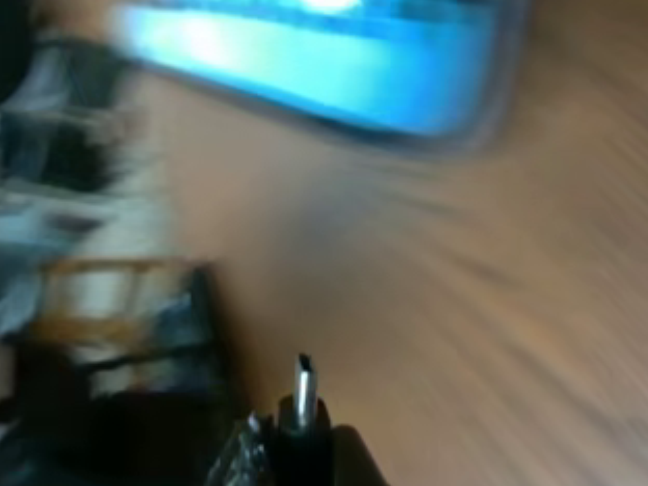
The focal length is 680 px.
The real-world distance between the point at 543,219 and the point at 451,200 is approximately 5.5 centimetres.
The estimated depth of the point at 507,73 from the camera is 29.8 centimetres.
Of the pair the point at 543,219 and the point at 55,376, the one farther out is the point at 55,376.
